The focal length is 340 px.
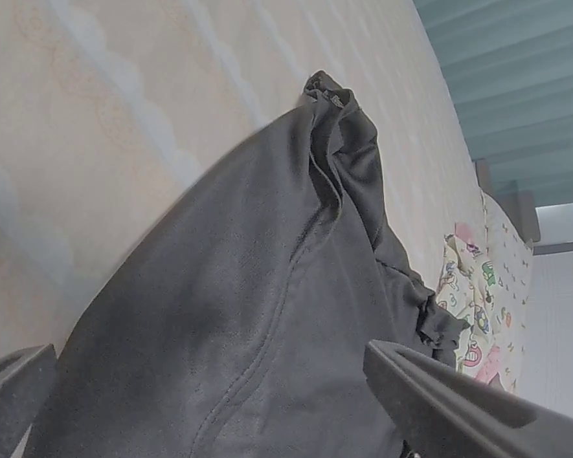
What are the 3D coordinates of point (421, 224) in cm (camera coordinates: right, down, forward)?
(20.4, -0.4, 50.7)

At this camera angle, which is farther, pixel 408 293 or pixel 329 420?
pixel 408 293

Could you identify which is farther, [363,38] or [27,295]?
[363,38]

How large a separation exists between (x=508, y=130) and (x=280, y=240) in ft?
5.800

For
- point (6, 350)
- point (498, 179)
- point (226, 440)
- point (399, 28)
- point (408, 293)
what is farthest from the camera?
point (498, 179)

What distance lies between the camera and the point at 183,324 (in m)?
0.144

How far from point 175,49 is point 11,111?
0.095m

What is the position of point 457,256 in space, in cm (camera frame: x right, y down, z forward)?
(32.4, 5.6, 62.7)

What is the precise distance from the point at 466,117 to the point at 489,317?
1.272 meters

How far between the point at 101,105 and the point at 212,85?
74 mm

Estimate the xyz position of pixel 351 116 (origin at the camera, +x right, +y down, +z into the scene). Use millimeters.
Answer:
(52, -85, 253)

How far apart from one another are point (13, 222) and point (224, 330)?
0.357 ft

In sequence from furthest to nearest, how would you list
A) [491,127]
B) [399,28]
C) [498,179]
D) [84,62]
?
1. [498,179]
2. [491,127]
3. [399,28]
4. [84,62]

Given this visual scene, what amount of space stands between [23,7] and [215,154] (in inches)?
4.69

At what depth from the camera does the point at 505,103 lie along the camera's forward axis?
4.625 feet

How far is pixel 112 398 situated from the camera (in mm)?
112

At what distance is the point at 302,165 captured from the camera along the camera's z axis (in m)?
0.220

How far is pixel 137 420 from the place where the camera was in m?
0.119

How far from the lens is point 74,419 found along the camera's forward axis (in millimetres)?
98

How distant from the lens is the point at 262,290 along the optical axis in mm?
190

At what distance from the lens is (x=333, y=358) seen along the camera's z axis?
254mm

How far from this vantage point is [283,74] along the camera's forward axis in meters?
0.240
